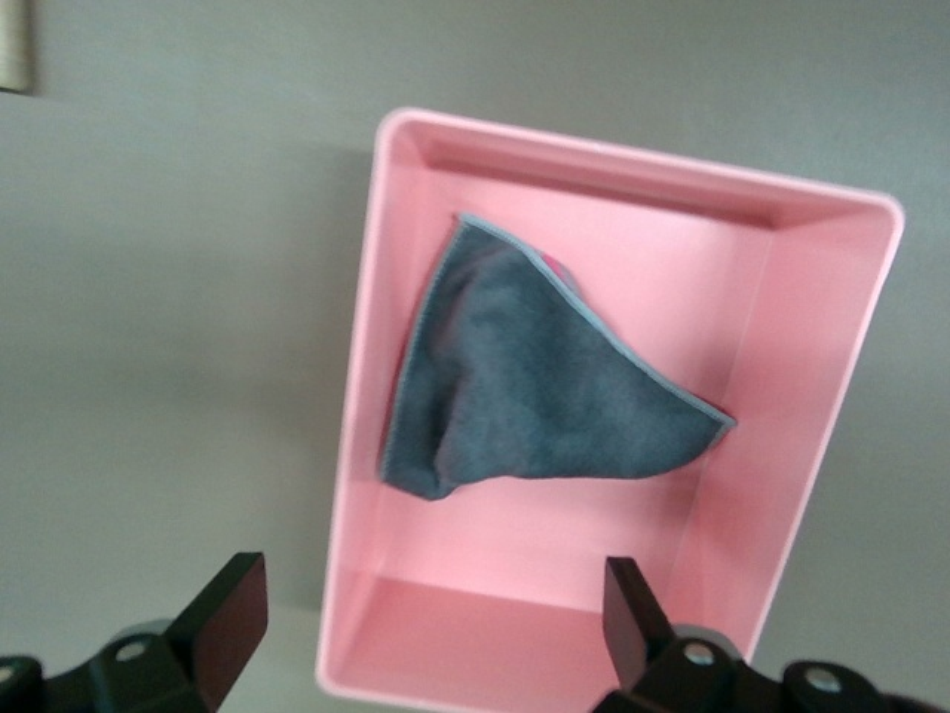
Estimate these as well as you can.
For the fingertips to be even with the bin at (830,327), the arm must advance 14.1 cm.
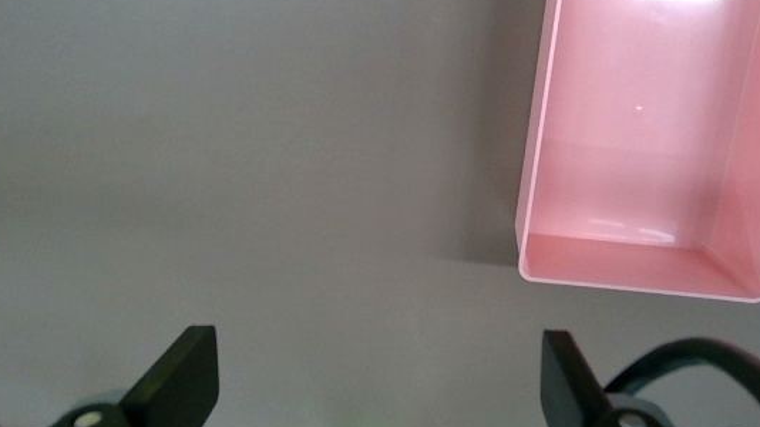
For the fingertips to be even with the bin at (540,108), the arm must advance 35.0 cm.
